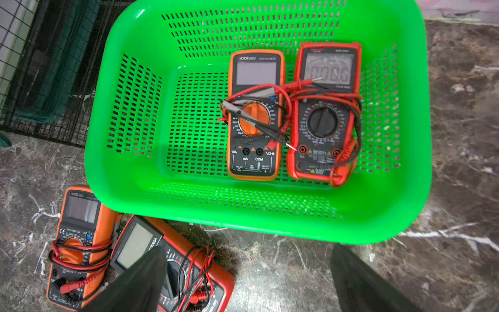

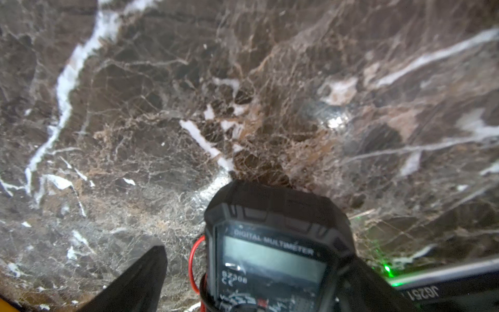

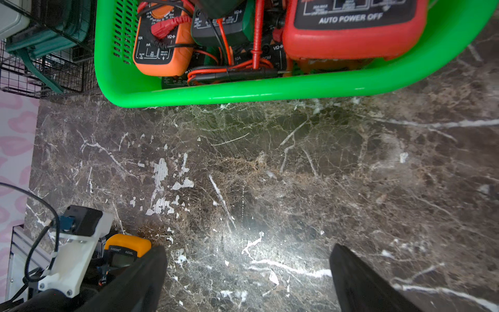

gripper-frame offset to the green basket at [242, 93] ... left: 1 cm, up: 7 cm, forward: 10 cm
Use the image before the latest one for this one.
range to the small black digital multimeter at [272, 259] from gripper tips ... 2 cm
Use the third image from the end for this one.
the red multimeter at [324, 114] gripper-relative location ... right: 9 cm, up: 4 cm, forward: 15 cm
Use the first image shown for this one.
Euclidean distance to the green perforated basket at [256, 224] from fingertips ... 8 cm
